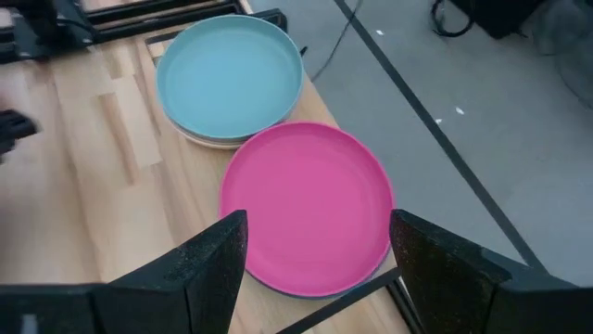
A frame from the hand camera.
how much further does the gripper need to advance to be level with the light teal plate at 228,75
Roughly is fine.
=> 329 mm
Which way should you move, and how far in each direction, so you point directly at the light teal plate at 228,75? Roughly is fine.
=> 102 mm to the left, then 31 mm up
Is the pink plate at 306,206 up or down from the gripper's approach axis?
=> down
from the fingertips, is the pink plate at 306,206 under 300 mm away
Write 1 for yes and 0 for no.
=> 1
